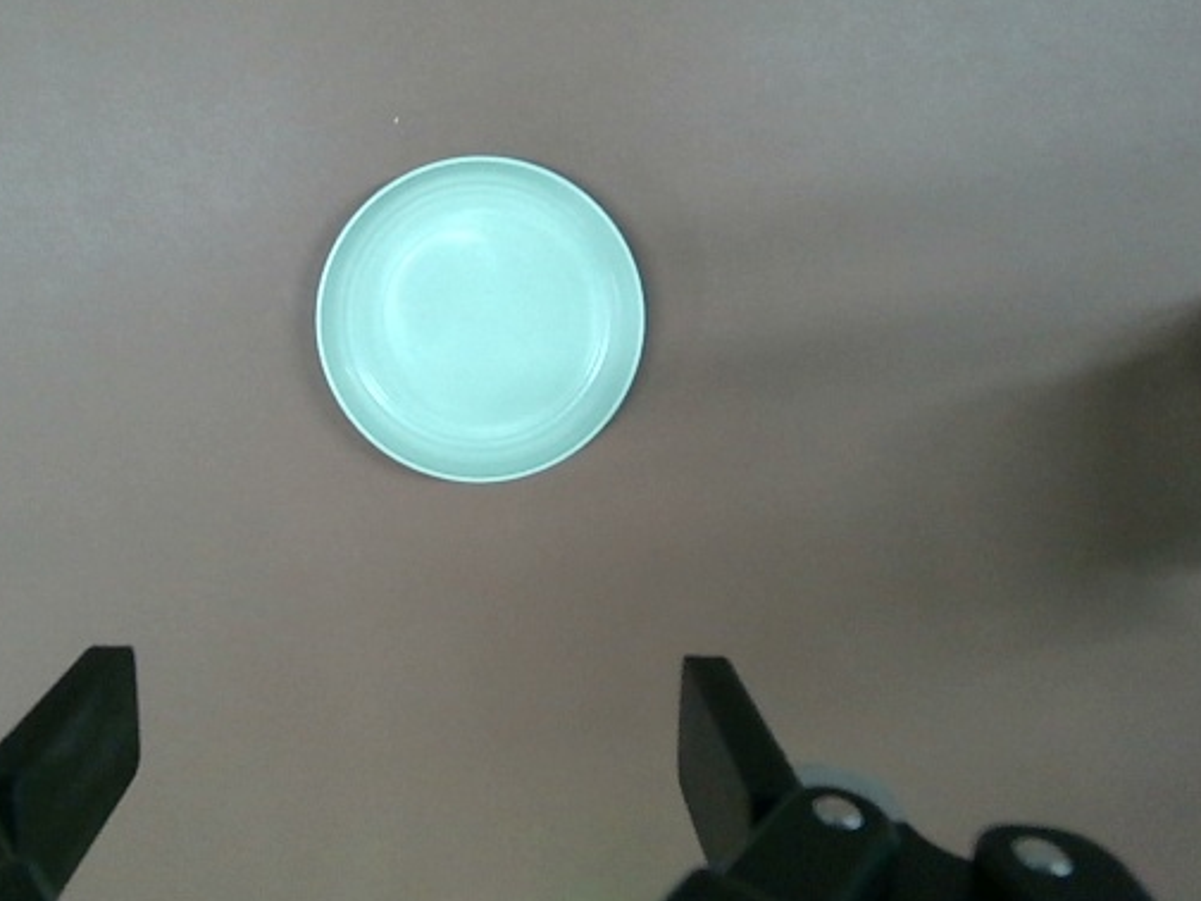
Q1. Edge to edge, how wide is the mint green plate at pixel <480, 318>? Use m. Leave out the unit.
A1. 0.187

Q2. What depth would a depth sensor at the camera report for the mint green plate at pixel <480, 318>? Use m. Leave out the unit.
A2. 0.543

